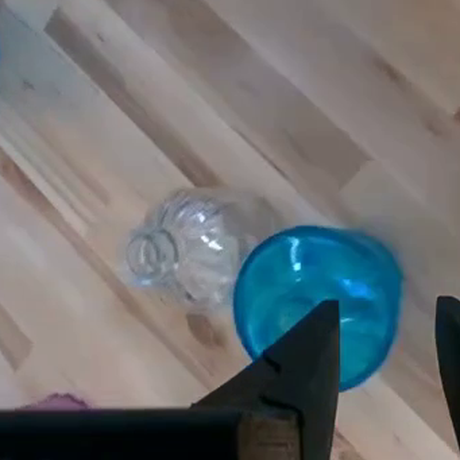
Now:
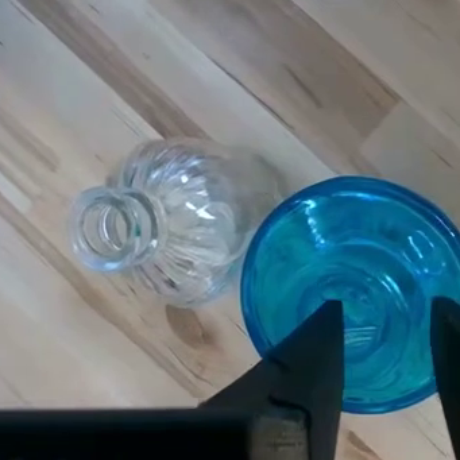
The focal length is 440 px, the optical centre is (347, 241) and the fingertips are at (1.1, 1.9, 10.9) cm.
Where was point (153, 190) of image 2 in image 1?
[177, 228]
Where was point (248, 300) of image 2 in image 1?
[239, 312]
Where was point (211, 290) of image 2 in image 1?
[217, 302]
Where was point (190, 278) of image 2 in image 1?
[203, 292]
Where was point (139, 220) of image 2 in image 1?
[165, 250]
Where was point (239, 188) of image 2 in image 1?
[242, 225]
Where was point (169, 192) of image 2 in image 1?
[189, 229]
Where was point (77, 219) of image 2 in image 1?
[124, 248]
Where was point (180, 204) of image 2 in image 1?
[197, 238]
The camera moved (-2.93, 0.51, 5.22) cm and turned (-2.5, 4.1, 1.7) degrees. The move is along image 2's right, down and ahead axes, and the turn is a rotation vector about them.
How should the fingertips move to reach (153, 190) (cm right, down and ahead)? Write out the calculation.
Same point in image 1: (177, 228)
Lens distortion: small
With the camera's turn undone = (177, 228) rotated by (2.5, -4.1, -1.7) degrees = (139, 214)
Disparity in y = 214 - 190 = 24 px
Pixels from centre = 214 - 241 = -27 px
Depth = (focal length · move down - pixels from centre · move ahead) / disparity = (440 · 0.51 - (-27) · 5.22) / 24 = (224.4 - (-140.94)) / 24 = 365.34 / 24 = 15.2 cm
Right of the camera = (x - centre x) · depth / focal length = (153 - 347) · 15.2 / 440 = -6.7 cm
Down from the camera = (y - centre y) · depth / focal length = (190 - 241) · 15.2 / 440 = -1.8 cm
From the fingertips = (right, down, depth) - fingertips = (-6.7, -1.8, 15.2) - (1.1, 1.9, 10.9) = (-7.8, -3.7, 4.3) cm
Would closing now pinch that exact spot? no
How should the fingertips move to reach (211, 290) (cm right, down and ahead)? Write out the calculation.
Same point in image 1: (217, 302)
Lens distortion: small
With the camera's turn undone = (217, 302) rotated by (2.5, -4.1, -1.7) degrees = (184, 288)
Disparity in x = 184 - 211 = -27 px
Pixels from centre = 184 - 347 = -163 px
Depth = (focal length · move right - pixels from centre · move ahead) / disparity = (440 · (-2.93) - (-163) · 5.22) / (-27) = (-1289.2 - (-850.86)) / (-27) = -438.34 / (-27) = 16.2 cm
Right of the camera = (x - centre x) · depth / focal length = (211 - 347) · 16.2 / 440 = -5.0 cm
Down from the camera = (y - centre y) · depth / focal length = (290 - 241) · 16.2 / 440 = 1.8 cm
From the fingertips = (right, down, depth) - fingertips = (-5.0, 1.8, 16.2) - (1.1, 1.9, 10.9) = (-6.1, -0.1, 5.3) cm
Would closing now pinch that exact spot? no
